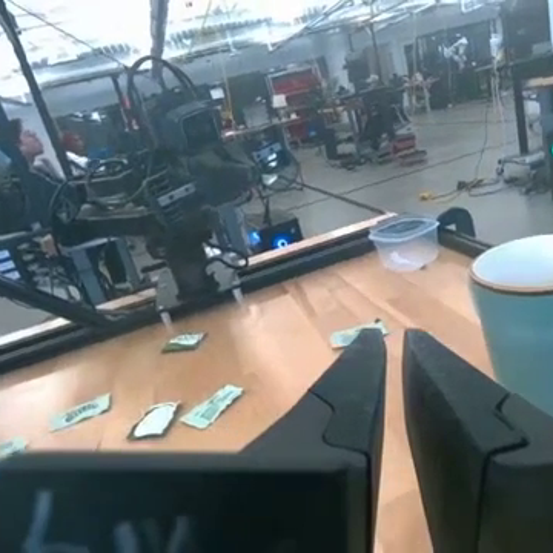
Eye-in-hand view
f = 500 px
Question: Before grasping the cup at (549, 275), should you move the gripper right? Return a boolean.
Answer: True

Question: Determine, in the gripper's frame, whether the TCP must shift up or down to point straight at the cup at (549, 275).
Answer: Down

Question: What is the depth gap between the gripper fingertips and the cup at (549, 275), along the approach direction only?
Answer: 190mm

